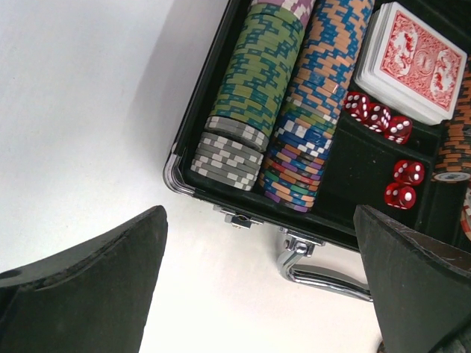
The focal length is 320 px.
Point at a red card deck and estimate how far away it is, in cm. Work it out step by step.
Pixel: (412, 62)
Edge pixels: (393, 107), (433, 28)
Apparent size = √((433 − 393)² + (107 − 28)²) = 89 px
True size ≈ 7.5 cm
Depth = focal length × true size ÷ apparent size = 320 × 7.5 ÷ 89 = 27.0 cm
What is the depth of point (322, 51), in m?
0.21
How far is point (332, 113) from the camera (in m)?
0.21
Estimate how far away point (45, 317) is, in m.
0.07
